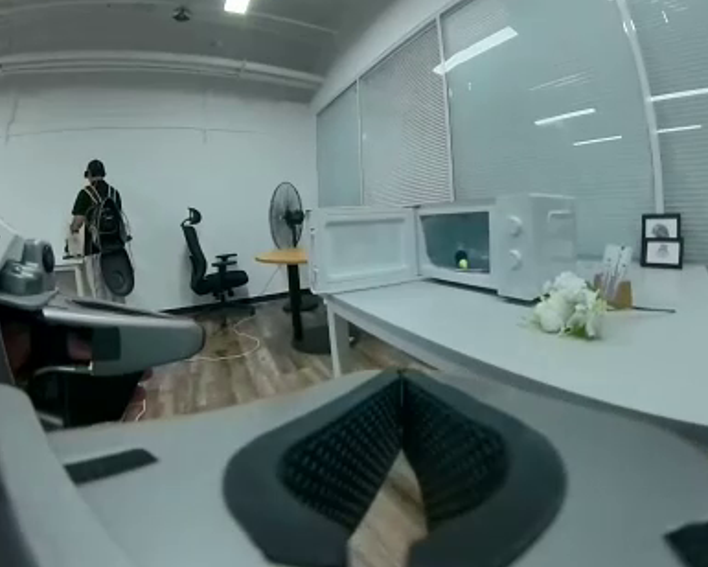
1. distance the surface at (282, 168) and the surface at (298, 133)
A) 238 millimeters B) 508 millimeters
B)
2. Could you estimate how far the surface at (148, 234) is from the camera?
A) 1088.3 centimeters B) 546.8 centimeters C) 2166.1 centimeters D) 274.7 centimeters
D)
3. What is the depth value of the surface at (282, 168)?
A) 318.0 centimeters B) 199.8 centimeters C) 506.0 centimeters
A)
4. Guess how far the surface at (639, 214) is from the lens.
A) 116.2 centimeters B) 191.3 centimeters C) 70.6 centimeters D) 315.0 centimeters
C)
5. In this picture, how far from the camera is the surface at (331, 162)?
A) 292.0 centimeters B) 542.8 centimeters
A)
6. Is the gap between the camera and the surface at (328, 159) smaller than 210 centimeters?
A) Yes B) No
B)
